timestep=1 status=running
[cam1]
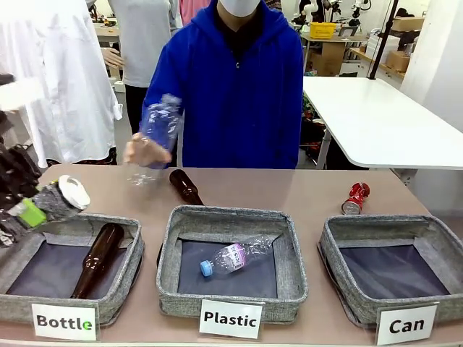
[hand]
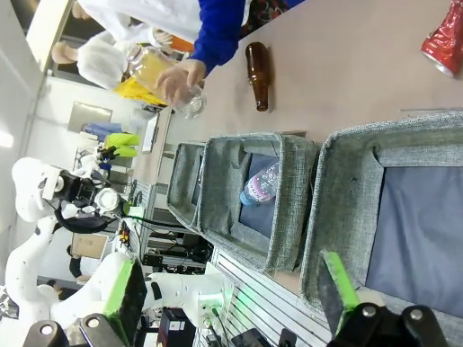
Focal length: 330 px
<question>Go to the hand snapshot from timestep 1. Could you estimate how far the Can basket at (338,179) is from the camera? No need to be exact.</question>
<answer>42 cm</answer>
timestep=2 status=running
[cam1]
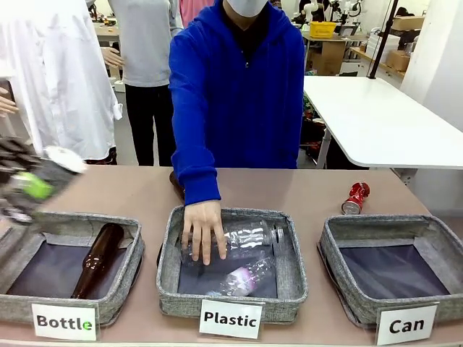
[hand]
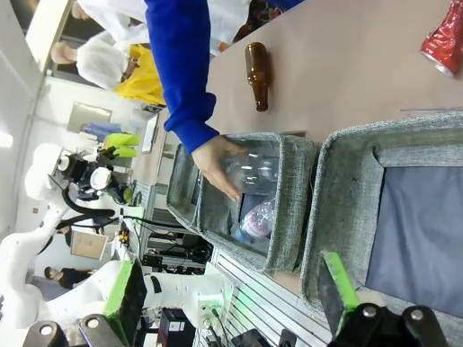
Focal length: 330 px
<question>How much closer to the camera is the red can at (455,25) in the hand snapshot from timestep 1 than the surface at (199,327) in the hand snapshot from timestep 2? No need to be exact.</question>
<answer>69 cm</answer>
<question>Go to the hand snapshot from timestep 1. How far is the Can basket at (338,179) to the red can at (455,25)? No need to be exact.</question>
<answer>25 cm</answer>
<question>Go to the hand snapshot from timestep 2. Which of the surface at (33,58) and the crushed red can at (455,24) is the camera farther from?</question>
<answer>the surface at (33,58)</answer>
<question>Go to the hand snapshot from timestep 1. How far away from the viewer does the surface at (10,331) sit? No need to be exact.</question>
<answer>320 cm</answer>
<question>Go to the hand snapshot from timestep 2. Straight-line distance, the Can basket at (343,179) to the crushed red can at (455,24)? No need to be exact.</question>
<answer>25 cm</answer>
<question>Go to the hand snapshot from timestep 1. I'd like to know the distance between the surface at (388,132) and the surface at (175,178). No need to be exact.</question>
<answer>80 cm</answer>
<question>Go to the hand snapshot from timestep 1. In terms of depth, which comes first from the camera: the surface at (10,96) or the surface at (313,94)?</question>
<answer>the surface at (313,94)</answer>
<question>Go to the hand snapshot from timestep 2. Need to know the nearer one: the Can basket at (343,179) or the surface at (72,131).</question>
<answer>the Can basket at (343,179)</answer>
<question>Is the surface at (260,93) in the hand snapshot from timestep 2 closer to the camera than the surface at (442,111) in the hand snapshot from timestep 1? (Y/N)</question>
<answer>N</answer>
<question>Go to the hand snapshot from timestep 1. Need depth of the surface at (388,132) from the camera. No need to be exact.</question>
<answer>34 cm</answer>
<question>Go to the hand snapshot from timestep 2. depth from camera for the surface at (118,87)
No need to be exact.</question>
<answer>244 cm</answer>
